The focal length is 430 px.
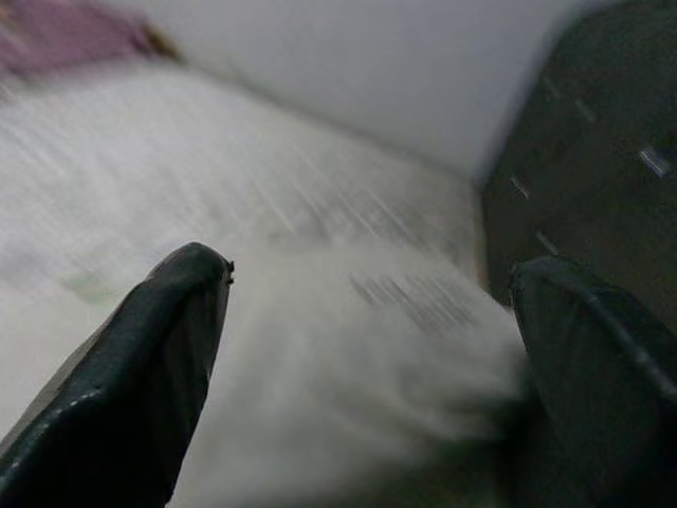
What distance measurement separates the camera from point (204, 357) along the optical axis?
86mm

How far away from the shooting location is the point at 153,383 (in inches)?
2.43

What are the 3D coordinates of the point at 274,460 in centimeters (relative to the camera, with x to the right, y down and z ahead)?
(-4.3, 14.1, 28.9)

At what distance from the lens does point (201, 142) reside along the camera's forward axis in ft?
3.305

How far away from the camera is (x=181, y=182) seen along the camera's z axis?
0.843m

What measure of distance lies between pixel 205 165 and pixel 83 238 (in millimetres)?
338

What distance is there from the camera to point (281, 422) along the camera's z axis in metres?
0.306

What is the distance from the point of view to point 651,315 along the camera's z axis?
0.229 feet

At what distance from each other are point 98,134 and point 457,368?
2.853 ft

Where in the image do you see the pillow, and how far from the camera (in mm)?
[349, 360], 363 mm

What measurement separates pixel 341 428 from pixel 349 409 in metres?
0.017

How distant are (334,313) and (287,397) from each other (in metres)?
0.101

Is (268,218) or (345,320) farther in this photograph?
(268,218)

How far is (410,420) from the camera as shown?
0.354 m

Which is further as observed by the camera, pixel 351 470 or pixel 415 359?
pixel 415 359

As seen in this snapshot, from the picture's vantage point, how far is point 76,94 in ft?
3.387

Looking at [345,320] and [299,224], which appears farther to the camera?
[299,224]

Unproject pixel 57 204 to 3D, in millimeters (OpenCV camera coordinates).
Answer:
(-448, -72, 689)
